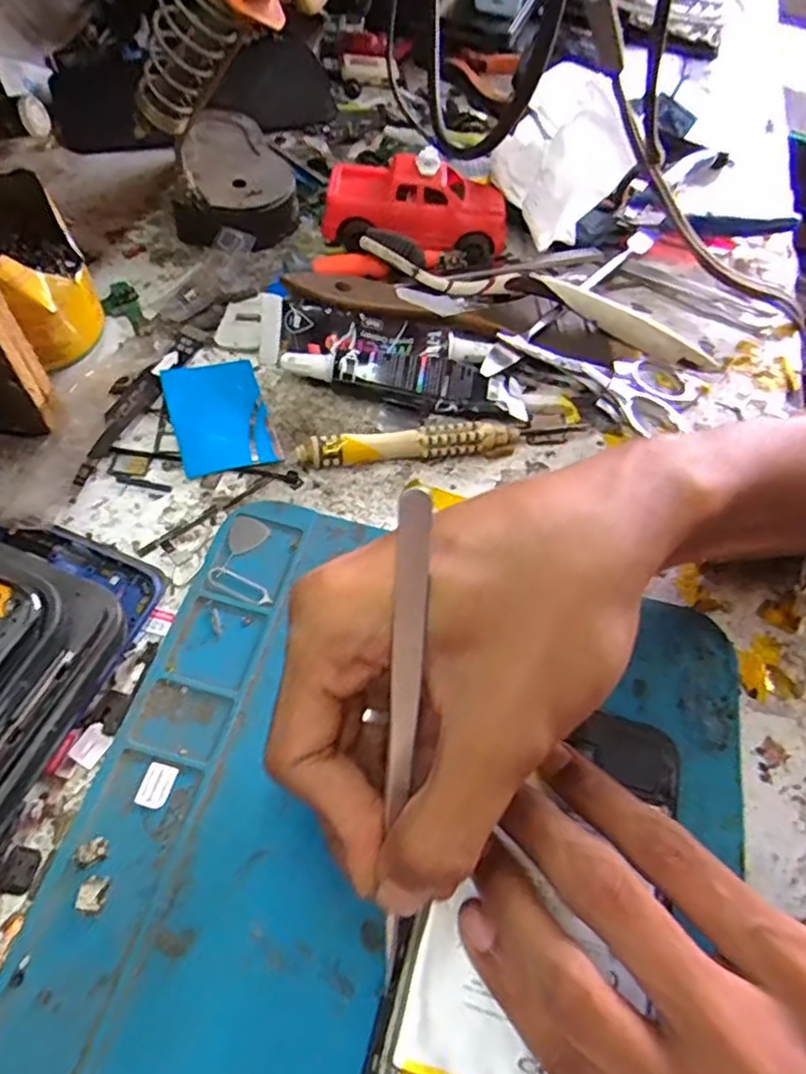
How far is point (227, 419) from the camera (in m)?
0.27
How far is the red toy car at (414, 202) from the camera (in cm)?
32.8
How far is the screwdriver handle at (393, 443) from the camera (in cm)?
26.5
